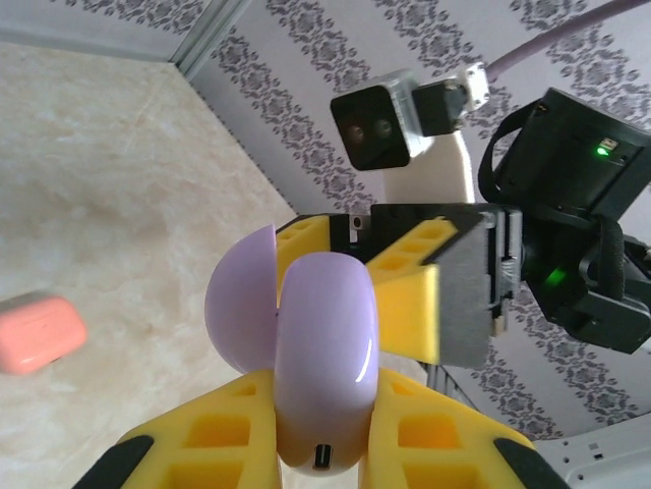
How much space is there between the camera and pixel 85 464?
10.41 inches

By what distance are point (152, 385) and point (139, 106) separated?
15.18 inches

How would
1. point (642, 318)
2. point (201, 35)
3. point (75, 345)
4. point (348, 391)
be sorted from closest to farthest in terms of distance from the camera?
point (348, 391)
point (642, 318)
point (75, 345)
point (201, 35)

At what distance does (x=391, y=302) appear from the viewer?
13.1 cm

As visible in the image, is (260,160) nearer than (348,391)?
No

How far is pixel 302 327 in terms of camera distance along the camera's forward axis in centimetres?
7.5

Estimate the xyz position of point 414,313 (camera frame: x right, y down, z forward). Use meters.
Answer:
(0.031, 0.021, 0.130)

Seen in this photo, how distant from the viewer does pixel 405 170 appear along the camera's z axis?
206 millimetres

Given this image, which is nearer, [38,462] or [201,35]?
[38,462]

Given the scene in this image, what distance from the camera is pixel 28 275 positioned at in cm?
30.7

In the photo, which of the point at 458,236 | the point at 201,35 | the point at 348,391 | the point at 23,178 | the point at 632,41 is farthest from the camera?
the point at 201,35

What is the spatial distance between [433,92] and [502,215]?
0.066 m

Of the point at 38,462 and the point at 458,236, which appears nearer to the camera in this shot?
the point at 458,236

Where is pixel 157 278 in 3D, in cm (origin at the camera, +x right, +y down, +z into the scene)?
(-16.1, 3.1, 39.7)

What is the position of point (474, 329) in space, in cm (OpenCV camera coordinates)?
(5.8, 3.0, 14.8)

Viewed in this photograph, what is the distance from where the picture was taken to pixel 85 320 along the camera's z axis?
1.052 ft

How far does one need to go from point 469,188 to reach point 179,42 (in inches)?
26.72

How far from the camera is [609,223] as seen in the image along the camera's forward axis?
22.4 cm

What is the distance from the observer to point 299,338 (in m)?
0.074

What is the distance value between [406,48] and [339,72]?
0.114 meters

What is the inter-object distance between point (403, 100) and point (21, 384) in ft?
0.972

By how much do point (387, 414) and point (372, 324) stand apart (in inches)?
0.65

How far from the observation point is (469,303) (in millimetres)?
144
